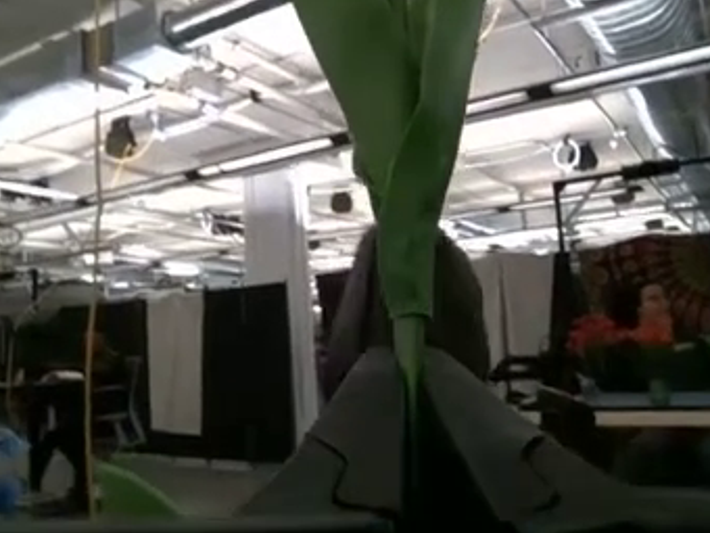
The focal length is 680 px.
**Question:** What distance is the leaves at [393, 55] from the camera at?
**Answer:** 0.4 feet

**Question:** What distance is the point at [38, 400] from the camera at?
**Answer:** 16.3 feet

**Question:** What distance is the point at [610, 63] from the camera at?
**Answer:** 12.3 feet

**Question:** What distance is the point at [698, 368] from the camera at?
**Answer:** 9.0 feet

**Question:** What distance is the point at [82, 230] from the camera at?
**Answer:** 17.8 feet

